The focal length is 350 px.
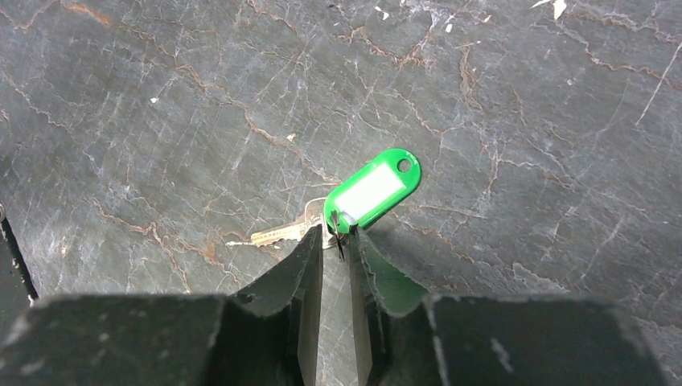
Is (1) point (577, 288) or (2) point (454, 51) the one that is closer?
(1) point (577, 288)

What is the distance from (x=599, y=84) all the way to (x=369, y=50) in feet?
0.314

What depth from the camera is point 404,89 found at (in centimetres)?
15.8

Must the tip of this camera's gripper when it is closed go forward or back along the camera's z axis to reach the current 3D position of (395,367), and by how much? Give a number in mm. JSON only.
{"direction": "back", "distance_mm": 99}

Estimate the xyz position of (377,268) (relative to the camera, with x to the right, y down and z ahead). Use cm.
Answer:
(1.0, 2.0, 9.5)

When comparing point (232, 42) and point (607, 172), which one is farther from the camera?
point (232, 42)

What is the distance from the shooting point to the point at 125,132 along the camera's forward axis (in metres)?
0.226

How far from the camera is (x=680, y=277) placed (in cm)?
11.6

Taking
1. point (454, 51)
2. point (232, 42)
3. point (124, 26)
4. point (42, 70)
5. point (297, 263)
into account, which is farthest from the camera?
point (42, 70)

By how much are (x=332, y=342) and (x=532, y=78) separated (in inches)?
5.57

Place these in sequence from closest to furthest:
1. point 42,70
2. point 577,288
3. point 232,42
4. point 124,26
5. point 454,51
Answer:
point 577,288 → point 454,51 → point 232,42 → point 124,26 → point 42,70

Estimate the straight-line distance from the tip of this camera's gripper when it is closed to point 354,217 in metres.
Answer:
0.012

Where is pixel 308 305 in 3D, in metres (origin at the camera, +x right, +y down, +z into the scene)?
(-0.007, 0.025, 0.079)

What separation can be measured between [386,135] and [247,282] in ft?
0.334

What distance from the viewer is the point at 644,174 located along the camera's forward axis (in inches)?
4.81

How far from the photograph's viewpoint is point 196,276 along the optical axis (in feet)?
0.628

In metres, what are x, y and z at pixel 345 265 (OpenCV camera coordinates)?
(0.003, 0.033, 0.160)

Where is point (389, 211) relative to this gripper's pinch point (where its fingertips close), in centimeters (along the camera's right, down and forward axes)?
(2.4, -0.9, 0.5)

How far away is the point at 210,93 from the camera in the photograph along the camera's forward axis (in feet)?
0.662

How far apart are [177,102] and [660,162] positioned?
234 millimetres

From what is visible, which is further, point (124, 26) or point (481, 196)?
point (124, 26)

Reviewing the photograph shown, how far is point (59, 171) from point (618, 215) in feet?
1.073

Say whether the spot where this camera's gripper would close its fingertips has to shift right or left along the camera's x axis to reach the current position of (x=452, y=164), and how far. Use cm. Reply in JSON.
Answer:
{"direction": "right", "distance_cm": 4.9}

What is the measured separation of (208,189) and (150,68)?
9.7 centimetres

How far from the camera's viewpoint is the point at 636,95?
0.125m

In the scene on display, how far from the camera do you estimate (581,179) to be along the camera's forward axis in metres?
0.129

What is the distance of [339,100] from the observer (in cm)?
17.0
